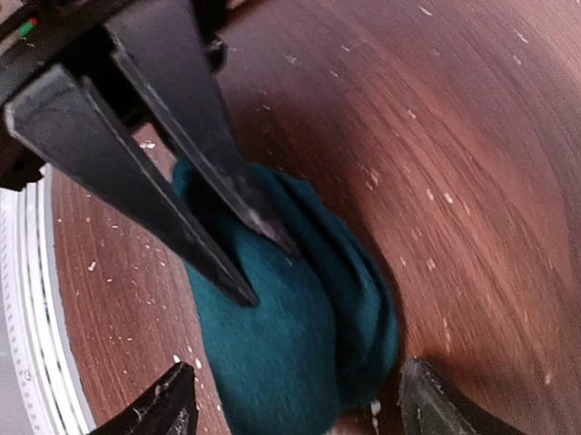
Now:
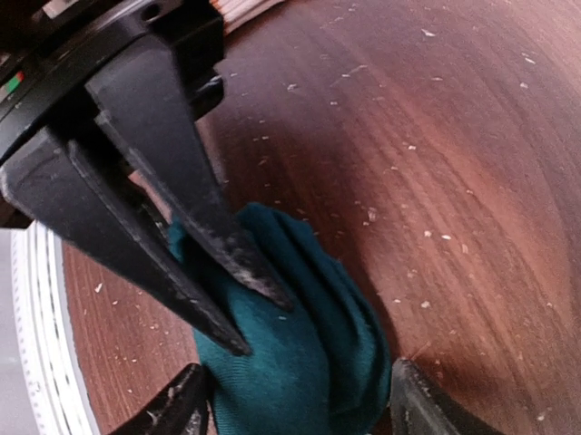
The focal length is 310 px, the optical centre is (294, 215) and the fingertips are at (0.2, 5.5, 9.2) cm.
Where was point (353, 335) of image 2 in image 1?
[358, 287]
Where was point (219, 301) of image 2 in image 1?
[225, 246]
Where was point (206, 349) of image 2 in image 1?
[208, 308]
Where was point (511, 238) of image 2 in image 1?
[511, 201]
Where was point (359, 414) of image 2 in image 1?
[366, 372]
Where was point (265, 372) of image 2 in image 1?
[273, 322]
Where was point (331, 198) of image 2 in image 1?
[335, 164]
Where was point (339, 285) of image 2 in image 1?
[343, 238]
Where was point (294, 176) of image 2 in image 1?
[297, 143]
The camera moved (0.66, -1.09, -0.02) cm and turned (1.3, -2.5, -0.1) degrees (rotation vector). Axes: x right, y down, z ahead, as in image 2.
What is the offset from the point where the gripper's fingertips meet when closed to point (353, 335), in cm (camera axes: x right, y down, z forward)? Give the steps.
Match in image 1: (358, 287)
Lens distortion: too large to triangulate
Depth ≈ 9.4 cm
Right of the camera ≈ 1.9 cm
Down from the camera ≈ 3.9 cm
From the fingertips = (right, down, depth) - fingertips = (1.9, 3.9, 9.4) - (0.2, 5.5, 9.2) = (1.7, -1.6, 0.2) cm
Between the fingers? maybe
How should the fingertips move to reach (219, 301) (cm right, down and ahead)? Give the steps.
Match in image 1: (225, 246)
Lens distortion: small
Without the rotation = (225, 246) rotated by (-1.3, 2.5, 0.1) degrees = (239, 253)
Parallax in y = 253 - 301 = -48 px
Pixels from centre = 253 - 215 = 38 px
Depth = (focal length · move down - pixels from centre · move ahead) / parallax = (310 · (-1.09) - 38 · (-0.02)) / (-48) = (-337.9 - (-0.76)) / (-48) = -337.14 / (-48) = 7.0 cm
Right of the camera = (x - centre x) · depth / focal length = (219 - 294) · 7.0 / 310 = -1.7 cm
Down from the camera = (y - centre y) · depth / focal length = (301 - 215) · 7.0 / 310 = 1.9 cm
From the fingertips = (right, down, depth) - fingertips = (-1.7, 1.9, 7.0) - (0.2, 5.5, 9.2) = (-1.9, -3.6, -2.2) cm
Between the fingers? no
